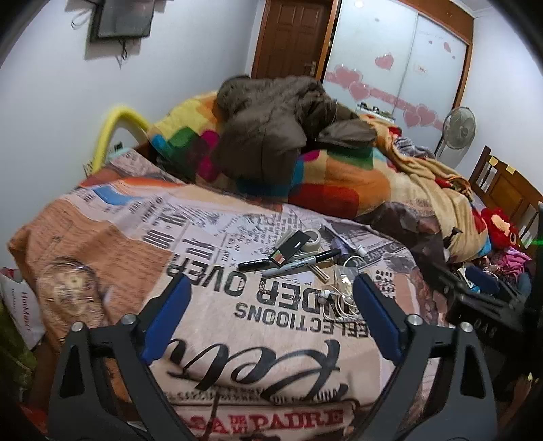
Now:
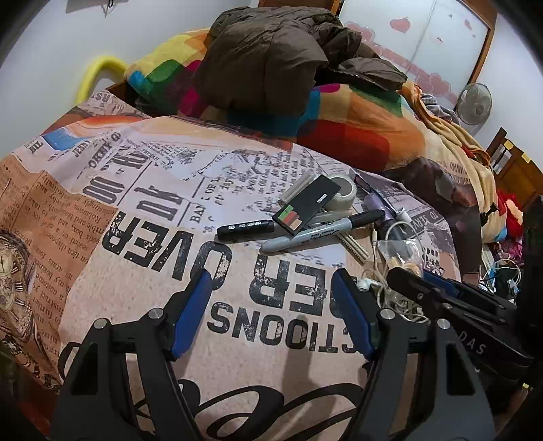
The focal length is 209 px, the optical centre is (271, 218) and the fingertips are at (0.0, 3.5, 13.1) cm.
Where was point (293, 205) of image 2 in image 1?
[280, 250]
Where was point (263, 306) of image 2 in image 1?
[264, 304]
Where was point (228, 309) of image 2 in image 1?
[245, 306]
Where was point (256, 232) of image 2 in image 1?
[259, 266]
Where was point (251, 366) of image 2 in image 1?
[257, 335]
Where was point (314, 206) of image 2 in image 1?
[292, 249]
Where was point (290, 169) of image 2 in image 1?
[280, 225]
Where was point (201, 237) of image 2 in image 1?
[228, 269]
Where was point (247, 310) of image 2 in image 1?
[255, 306]
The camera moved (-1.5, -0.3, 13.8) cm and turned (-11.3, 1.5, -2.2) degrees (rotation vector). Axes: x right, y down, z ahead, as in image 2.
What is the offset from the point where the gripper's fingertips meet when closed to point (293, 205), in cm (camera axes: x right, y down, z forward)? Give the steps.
Same point in image 1: (280, 250)
Lens distortion: small
Corrected for the turn = (280, 250) rotated by (11.3, -1.5, 2.2) degrees = (274, 209)
Disparity in x = 274 − 293 = -19 px
Pixels from centre = 274 − 271 = 3 px
Depth = (focal length × move right − pixels from centre × move ahead) ÷ disparity = (209 × (-1.5) − 3 × 13.8) ÷ (-19) = (-313.5 − 41.4) ÷ (-19) = -354.9 ÷ (-19) = 18.7 cm
Right of the camera = (x − centre x) × depth ÷ focal length = (293 − 271) × 18.7 ÷ 209 = 2.0 cm
Down from the camera = (y − centre y) × depth ÷ focal length = (205 − 218) × 18.7 ÷ 209 = -1.2 cm
Offset = (right, down, depth) − fingertips = (2.0, -1.2, 18.7) − (0.0, 3.5, 13.1) = (2.0, -4.7, 5.6) cm
Would the fingertips close on that exact spot? no
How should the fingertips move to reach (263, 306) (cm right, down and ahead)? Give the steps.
Same point in image 1: (264, 304)
Lens distortion: small
Corrected for the turn = (264, 304) rotated by (11.3, -1.5, 2.2) degrees = (257, 259)
Disparity in y = 259 − 306 = -47 px
Pixels from centre = 259 − 218 = 41 px
Depth = (focal length × move down − pixels from centre × move ahead) ÷ disparity = (209 × (-0.3) − 41 × 13.8) ÷ (-47) = (-62.7 − 565.8) ÷ (-47) = -628.5 ÷ (-47) = 13.4 cm
Right of the camera ≈ -0.6 cm
Down from the camera ≈ 6.0 cm
Offset = (right, down, depth) − fingertips = (-0.6, 6.0, 13.4) − (0.0, 3.5, 13.1) = (-0.6, 2.5, 0.3) cm
Would the fingertips close on that exact spot? no
